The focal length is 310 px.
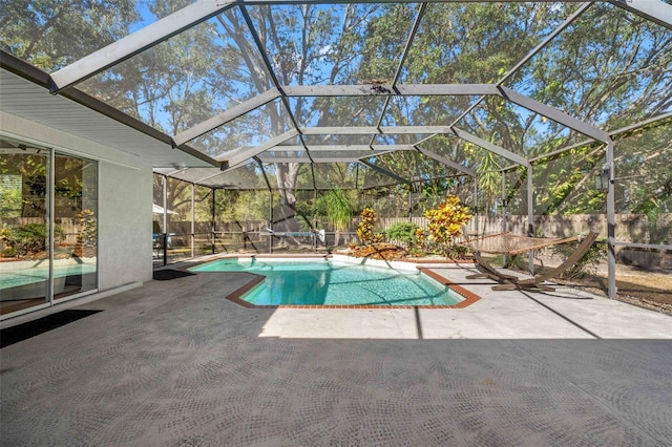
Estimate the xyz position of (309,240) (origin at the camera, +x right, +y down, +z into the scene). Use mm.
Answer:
(-1211, 783, 13820)

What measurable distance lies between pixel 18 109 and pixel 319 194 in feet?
33.1

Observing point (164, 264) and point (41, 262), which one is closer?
point (41, 262)

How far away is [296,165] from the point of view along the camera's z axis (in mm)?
13086

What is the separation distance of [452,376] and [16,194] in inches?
212

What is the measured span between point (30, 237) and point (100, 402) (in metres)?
3.28

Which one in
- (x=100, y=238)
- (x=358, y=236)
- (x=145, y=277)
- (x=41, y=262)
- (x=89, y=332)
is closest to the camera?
(x=89, y=332)

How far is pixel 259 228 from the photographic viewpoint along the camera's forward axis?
13.7m

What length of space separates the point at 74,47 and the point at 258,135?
4.81 m

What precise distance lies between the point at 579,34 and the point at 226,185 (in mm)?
11159

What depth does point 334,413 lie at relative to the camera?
76.4 inches

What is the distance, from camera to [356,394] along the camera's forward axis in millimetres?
2156

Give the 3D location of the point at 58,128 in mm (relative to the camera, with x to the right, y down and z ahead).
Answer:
(-3812, -1304, 4195)

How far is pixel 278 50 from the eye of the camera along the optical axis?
529 centimetres

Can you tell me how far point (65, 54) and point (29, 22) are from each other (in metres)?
0.62

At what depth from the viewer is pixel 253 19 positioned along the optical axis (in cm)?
403

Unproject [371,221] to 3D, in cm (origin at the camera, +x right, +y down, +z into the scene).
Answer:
(128, -6, 1113)

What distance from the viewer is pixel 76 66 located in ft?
9.77

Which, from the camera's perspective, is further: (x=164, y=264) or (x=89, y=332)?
(x=164, y=264)

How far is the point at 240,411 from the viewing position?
1959 mm

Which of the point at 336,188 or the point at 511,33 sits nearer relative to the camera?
the point at 511,33

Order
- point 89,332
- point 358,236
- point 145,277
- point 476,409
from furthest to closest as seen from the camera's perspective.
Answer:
point 358,236 → point 145,277 → point 89,332 → point 476,409

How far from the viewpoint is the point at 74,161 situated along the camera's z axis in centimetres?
466
